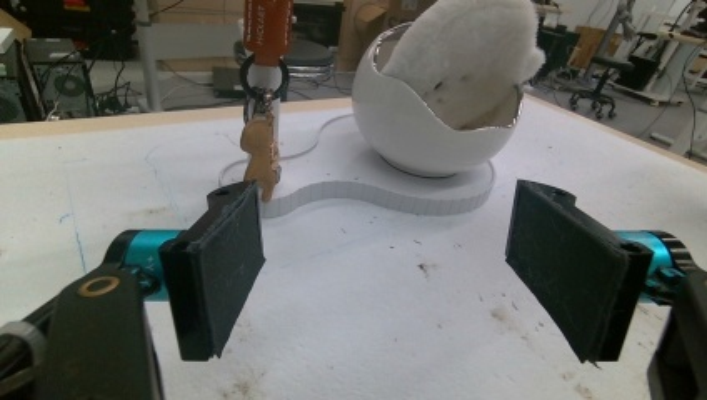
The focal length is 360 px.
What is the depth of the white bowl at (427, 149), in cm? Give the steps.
Real size ≈ 12.6 cm
Opposite edges: (357, 70), (499, 151)
Size in the image = √((499 - 357)² + (151 - 70)²) = 163 px
Depth = focal length · real size / size in the image = 360 · 12.6 / 163 = 27.8 cm
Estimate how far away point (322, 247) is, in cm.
23.4
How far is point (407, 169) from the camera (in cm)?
29.5
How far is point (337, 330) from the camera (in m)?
0.184
